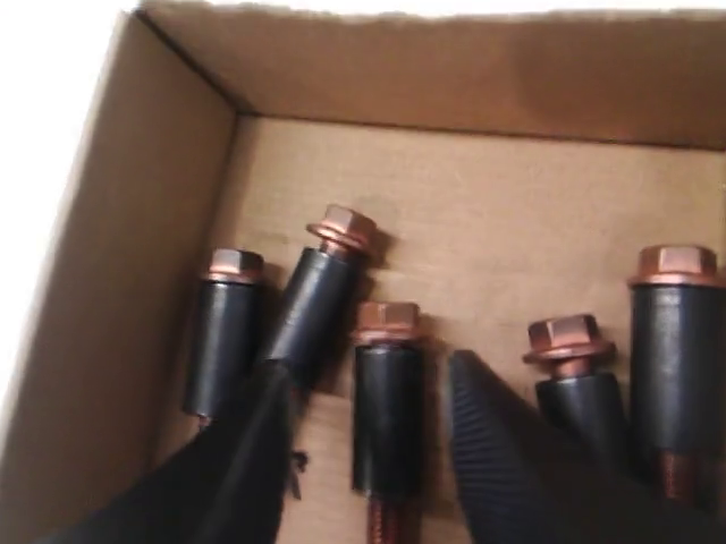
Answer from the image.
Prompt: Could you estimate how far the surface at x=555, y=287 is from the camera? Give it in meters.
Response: 0.149 meters.

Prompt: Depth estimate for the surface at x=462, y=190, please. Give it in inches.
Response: 6.4 inches.

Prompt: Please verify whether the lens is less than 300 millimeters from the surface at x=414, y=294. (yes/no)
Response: Yes.

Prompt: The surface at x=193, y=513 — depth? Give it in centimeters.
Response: 7.0 centimeters.

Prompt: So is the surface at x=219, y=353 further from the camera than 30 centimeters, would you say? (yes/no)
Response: No.

